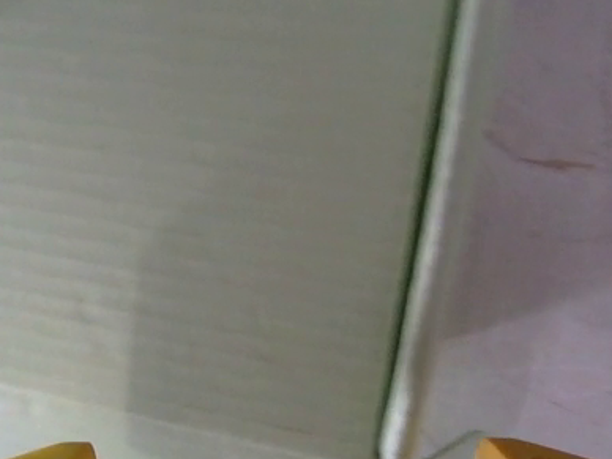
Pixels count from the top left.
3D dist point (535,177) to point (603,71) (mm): 22
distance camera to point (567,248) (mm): 125
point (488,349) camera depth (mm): 132
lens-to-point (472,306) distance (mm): 130
